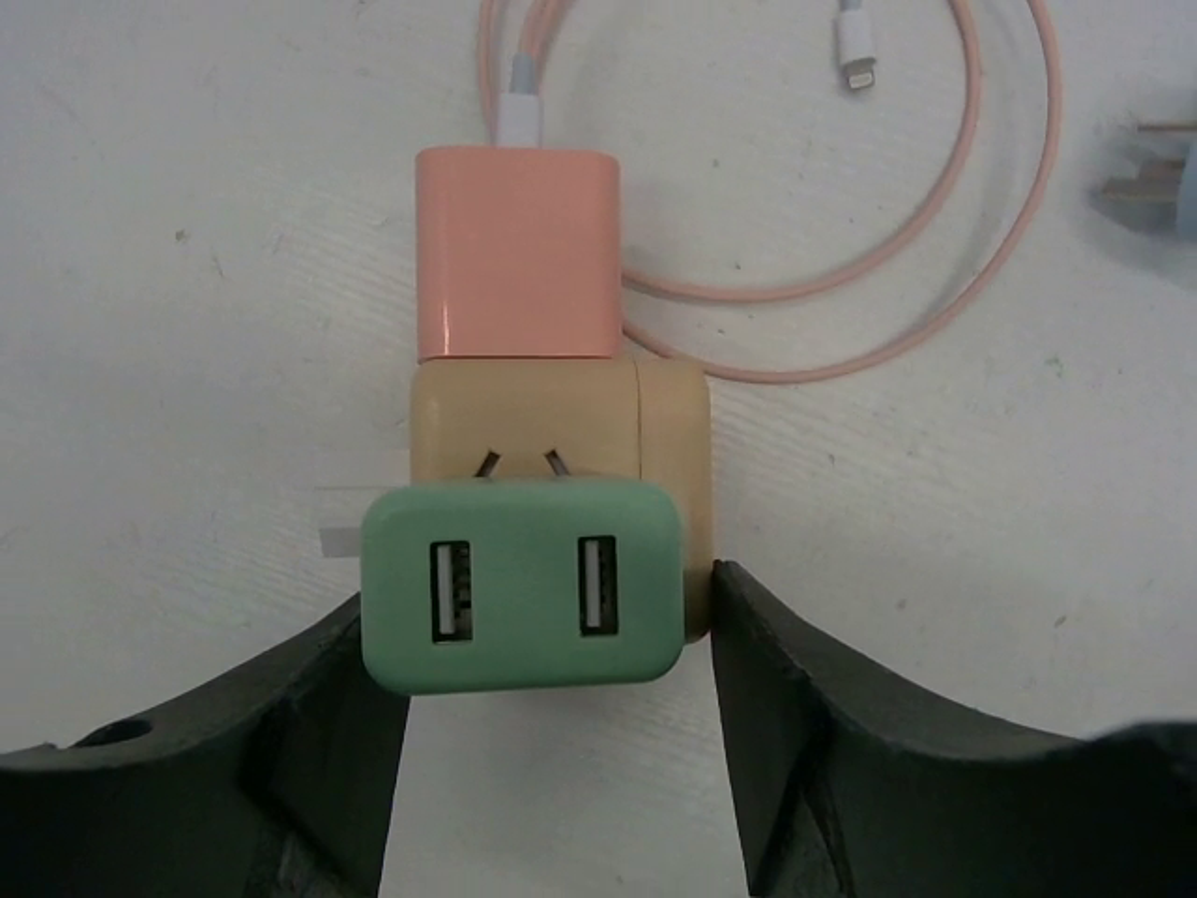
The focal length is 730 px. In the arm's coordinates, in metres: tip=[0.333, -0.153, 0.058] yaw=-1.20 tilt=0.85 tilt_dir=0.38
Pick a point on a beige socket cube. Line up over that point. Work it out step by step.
Beige socket cube: at (612, 416)
Where the gripper would land: (570, 575)
Gap right in the picture ≈ 0.009 m
Gap up in the picture ≈ 0.031 m
Picture right, in the arm's axes = (cos(yaw), sin(yaw)) = (cos(-1.20), sin(-1.20)) = (0.362, -0.932)
Picture up, in the arm's axes = (-sin(yaw), cos(yaw)) = (0.932, 0.362)
Move = gap right × picture right + gap up × picture up = 0.009 × (0.362, -0.932) + 0.031 × (0.932, 0.362) = (0.032, 0.003) m
New position = tip + move = (0.333, -0.153) + (0.032, 0.003) = (0.365, -0.150) m
Distance to move = √(0.032² + 0.003²) = 0.032 m
Lined up to begin with (within 0.02 m)? 0.032 ≥ 0.02, so no
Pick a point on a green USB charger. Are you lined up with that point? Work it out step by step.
Green USB charger: at (500, 584)
Where the gripper would land: (570, 575)
Gap right in the picture ≈ -0.007 m
Gap up in the picture ≈ 0.006 m
Picture right, in the arm's axes = (cos(yaw), sin(yaw)) = (cos(-1.20), sin(-1.20)) = (0.362, -0.932)
Picture up, in the arm's axes = (-sin(yaw), cos(yaw)) = (0.932, 0.362)
Move = gap right × picture right + gap up × picture up = -0.007 × (0.362, -0.932) + 0.006 × (0.932, 0.362) = (0.003, 0.009) m
New position = tip + move = (0.333, -0.153) + (0.003, 0.009) = (0.336, -0.144) m
Distance to move = √(0.003² + 0.009²) = 0.009 m
Lined up (within 0.02 m)? 0.009 < 0.02, so yes
